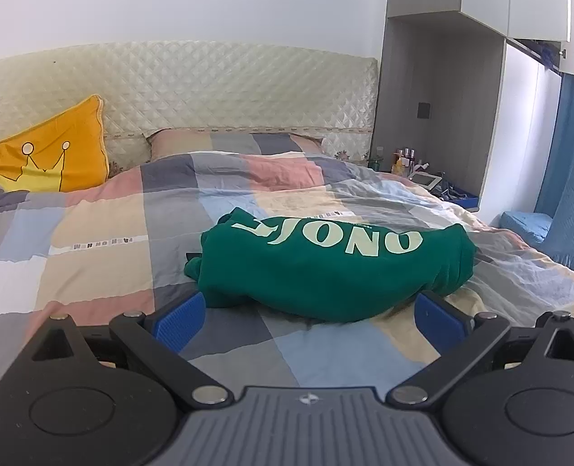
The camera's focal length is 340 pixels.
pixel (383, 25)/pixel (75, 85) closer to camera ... pixel (75, 85)
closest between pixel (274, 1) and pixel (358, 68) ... pixel (274, 1)
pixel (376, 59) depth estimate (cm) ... 147
